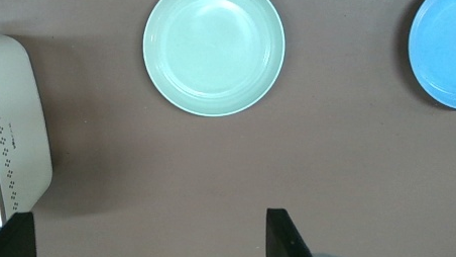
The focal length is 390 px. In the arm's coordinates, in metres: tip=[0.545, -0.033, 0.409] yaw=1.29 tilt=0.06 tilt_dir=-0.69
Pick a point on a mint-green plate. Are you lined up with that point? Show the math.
Mint-green plate: at (213, 45)
Where the gripper would land: (177, 73)
Gap right in the image ≈ 0.052 m
Gap up in the image ≈ 0.041 m
Image right, in the arm's axes = (cos(yaw), sin(yaw)) = (cos(1.29), sin(1.29)) = (0.277, 0.961)
Image up, in the arm's axes = (-sin(yaw), cos(yaw)) = (-0.961, 0.277)
Move = gap right * image right + gap up * image up = 0.052 * (0.277, 0.961) + 0.041 * (-0.961, 0.277) = (-0.025, 0.061) m
Goal = tip + move = (0.545, -0.033) + (-0.025, 0.061) = (0.520, 0.028) m
Length of the move = sqrt((-0.025)^2 + 0.061^2) = 0.066 m
Lined up (within 0.02 m)? 0.066 >= 0.02, so no
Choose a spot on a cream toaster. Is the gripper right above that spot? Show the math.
Cream toaster: at (3, 118)
Where the gripper would land: (177, 73)
Gap right in the image ≈ -0.200 m
Gap up in the image ≈ -0.031 m
Image right, in the arm's axes = (cos(yaw), sin(yaw)) = (cos(1.29), sin(1.29)) = (0.277, 0.961)
Image up, in the arm's axes = (-sin(yaw), cos(yaw)) = (-0.961, 0.277)
Move = gap right * image right + gap up * image up = -0.200 * (0.277, 0.961) + (-0.031) * (-0.961, 0.277) = (-0.026, -0.201) m
Goal = tip + move = (0.545, -0.033) + (-0.026, -0.201) = (0.519, -0.234) m
Length of the move = sqrt((-0.026)^2 + (-0.201)^2) = 0.203 m
Lined up (within 0.02 m)? 0.203 >= 0.02, so no
